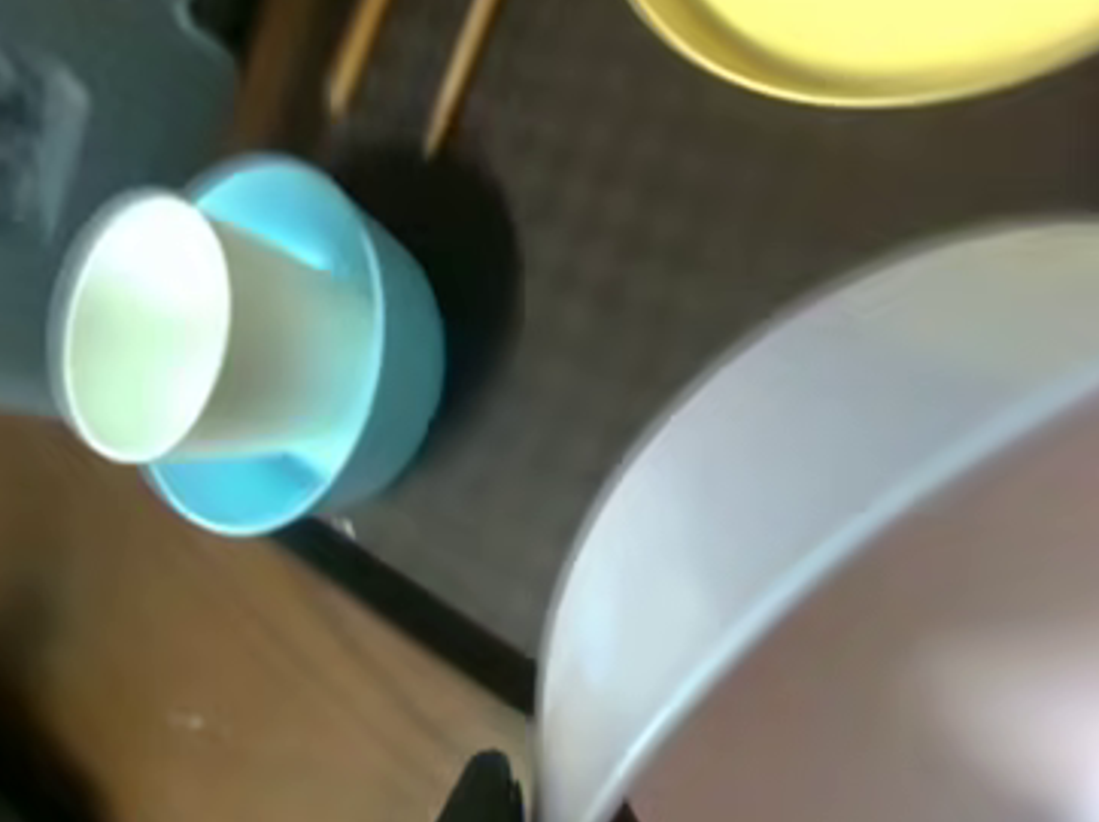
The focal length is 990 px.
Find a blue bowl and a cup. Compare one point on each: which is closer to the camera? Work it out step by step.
Blue bowl: at (265, 192), depth ~ 31.5 cm
Cup: at (210, 338), depth ~ 26.2 cm
Depths: 26.2 < 31.5
Answer: cup
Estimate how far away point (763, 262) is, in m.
0.268
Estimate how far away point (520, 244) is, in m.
0.313
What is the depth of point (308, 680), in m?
0.356
